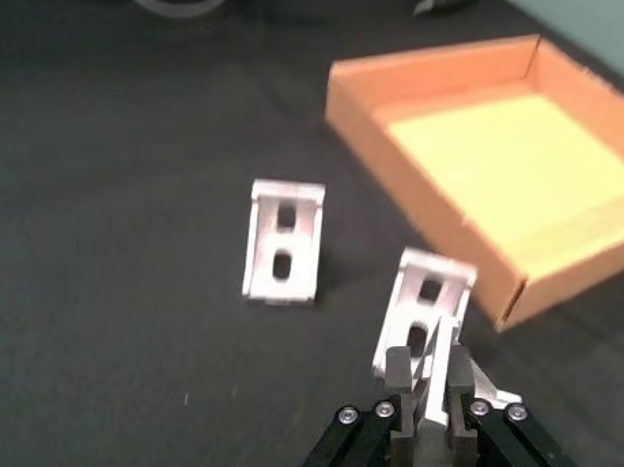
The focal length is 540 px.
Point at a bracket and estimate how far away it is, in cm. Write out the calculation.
Location: (283, 250)
Endpoints: (277, 304), (289, 182)
Apparent span = √((289 − 277)² + (304 − 182)²) = 123 px
Real span ≈ 6.0 cm
Depth = focal length × real span ÷ apparent span = 540 × 6.0 ÷ 123 = 26.3 cm
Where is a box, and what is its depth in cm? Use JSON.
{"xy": [533, 175], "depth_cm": 38.2}
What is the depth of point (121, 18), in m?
0.439
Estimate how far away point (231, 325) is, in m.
0.250
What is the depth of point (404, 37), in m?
0.510
